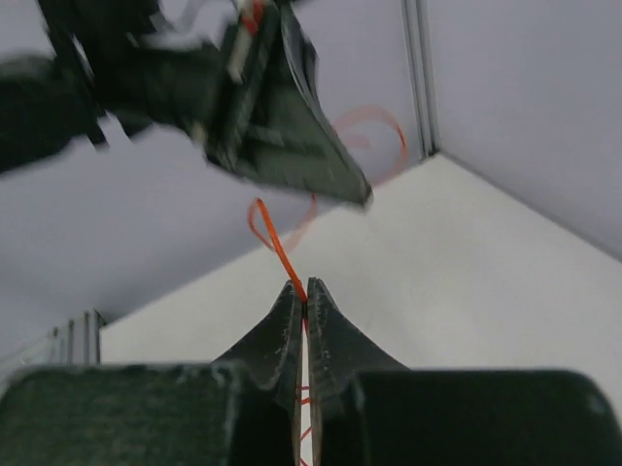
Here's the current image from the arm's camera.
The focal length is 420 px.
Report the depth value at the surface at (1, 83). 25.2 cm
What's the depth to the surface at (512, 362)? 48.2 cm
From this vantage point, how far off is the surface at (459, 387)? 3.2 cm
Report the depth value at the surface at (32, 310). 71.1 cm
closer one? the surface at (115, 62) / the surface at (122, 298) The surface at (115, 62)
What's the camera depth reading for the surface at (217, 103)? 24.9 cm
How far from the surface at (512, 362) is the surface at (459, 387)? 52.1 cm
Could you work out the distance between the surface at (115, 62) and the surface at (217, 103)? 8.3 cm
